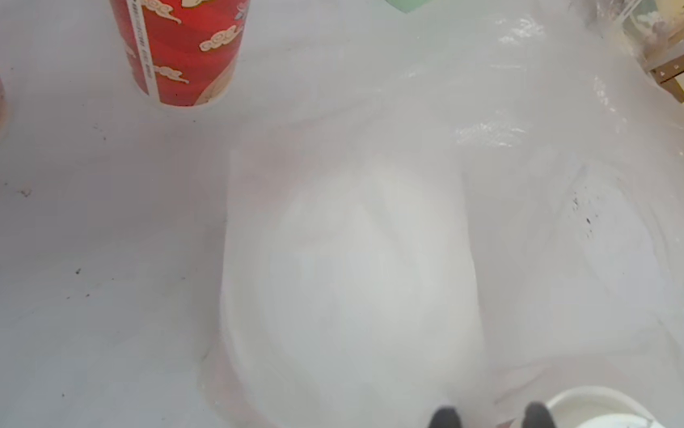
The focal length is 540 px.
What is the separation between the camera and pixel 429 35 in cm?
46.2

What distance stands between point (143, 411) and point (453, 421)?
0.917ft

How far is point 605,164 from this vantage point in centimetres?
44.8

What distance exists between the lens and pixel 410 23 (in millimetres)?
462

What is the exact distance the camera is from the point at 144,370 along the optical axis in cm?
34.8

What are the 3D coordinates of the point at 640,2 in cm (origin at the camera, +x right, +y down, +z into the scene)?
(28.4, -18.9, 45.4)

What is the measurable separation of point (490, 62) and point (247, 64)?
0.202 m

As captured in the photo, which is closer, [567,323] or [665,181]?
[567,323]

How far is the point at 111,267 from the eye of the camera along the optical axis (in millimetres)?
362

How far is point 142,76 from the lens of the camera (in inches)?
14.45

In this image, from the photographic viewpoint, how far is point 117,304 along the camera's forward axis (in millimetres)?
356

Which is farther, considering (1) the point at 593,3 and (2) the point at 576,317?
(1) the point at 593,3

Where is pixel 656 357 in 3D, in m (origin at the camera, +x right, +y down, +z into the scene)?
(0.242, 0.107, 0.393)

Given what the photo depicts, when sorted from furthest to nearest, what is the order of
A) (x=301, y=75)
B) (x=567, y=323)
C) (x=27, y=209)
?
(x=301, y=75) > (x=567, y=323) > (x=27, y=209)

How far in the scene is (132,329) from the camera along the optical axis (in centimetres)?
35.3

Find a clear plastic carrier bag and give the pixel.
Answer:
(566,162)
